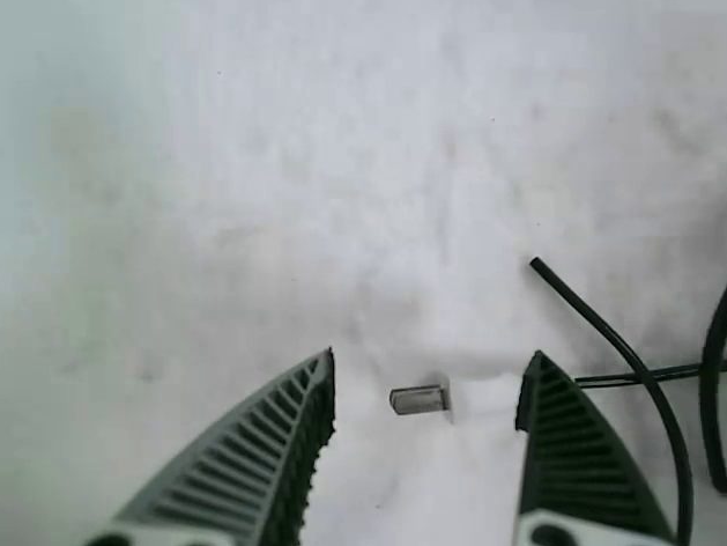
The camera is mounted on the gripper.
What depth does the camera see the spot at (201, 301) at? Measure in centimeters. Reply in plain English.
It's about 17.1 centimetres away.
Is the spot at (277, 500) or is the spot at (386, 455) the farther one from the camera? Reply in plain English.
The spot at (386, 455) is farther.
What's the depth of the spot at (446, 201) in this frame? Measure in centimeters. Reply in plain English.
Its depth is about 16.6 centimetres.
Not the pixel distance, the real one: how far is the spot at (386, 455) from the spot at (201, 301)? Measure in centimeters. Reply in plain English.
I get 7.7 centimetres.
